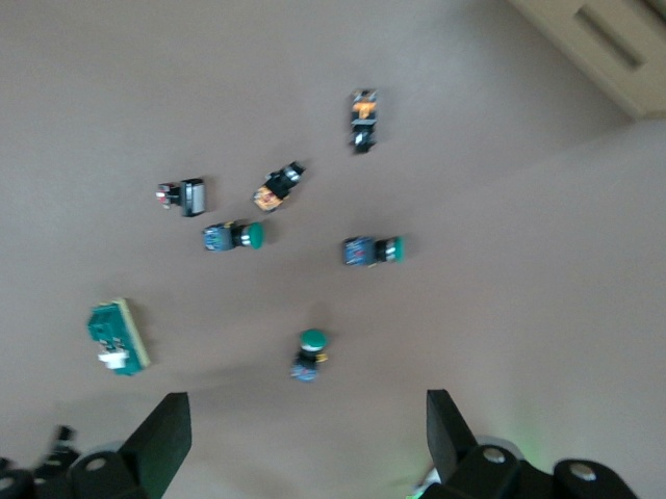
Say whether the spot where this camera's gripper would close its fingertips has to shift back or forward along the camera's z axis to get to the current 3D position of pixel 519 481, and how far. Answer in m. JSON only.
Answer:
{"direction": "back", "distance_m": 0.067}

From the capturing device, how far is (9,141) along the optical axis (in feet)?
1.89

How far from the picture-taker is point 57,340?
0.67 metres

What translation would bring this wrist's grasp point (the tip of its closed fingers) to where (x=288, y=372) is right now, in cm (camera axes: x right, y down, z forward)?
(-6.5, 13.7, 48.8)

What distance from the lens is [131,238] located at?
60.5 centimetres

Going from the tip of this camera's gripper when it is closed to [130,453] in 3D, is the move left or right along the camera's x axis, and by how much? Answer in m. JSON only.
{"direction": "left", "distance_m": 0.048}

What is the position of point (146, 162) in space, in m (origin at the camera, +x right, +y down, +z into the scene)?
(-0.269, -0.126, 0.569)

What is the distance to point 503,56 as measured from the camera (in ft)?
1.62

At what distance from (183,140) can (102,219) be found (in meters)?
0.18

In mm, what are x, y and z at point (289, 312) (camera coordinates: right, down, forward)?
(-70, 94, 620)

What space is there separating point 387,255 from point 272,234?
0.17 m

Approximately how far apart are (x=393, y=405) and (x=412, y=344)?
0.12 meters

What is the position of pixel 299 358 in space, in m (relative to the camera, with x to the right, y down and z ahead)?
(-0.056, 0.165, 0.621)

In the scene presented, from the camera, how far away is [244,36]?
510 millimetres

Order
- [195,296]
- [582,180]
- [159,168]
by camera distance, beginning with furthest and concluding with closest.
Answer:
[195,296] → [159,168] → [582,180]

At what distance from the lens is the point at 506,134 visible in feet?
1.70

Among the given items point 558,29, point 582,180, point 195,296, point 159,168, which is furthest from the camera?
point 195,296

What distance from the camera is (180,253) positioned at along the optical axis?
0.60m

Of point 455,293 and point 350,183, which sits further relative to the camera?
point 455,293

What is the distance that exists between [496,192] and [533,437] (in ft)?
1.35

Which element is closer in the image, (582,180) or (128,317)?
(582,180)

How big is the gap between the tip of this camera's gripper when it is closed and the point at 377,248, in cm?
40.8

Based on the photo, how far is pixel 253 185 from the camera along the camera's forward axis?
56.6cm

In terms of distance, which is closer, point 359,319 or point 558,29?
point 558,29

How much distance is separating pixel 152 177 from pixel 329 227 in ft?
0.86

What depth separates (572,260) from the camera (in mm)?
561

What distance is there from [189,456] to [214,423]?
0.308ft
